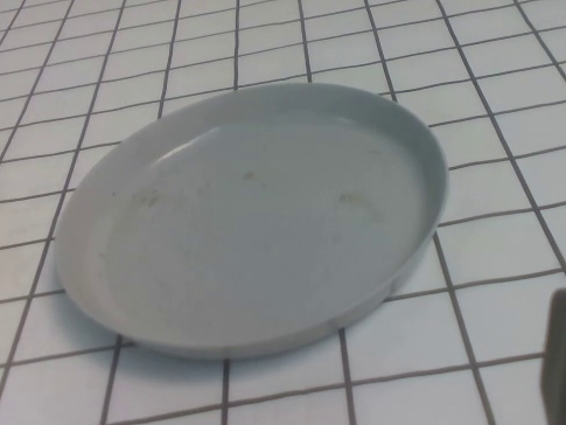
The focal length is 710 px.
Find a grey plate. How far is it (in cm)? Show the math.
Pixel: (253, 221)
Endpoints: (57, 264), (446, 181)
Apparent span = √((446 - 57)² + (264 - 181)²) = 398 px
Actual span ≈ 19.3 cm
Distance from the camera = focal length · actual span / apparent span = 710 · 19.3 / 398 = 34.4 cm
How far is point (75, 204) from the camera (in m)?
0.378
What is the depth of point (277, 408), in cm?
28.3
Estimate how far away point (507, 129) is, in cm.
39.7
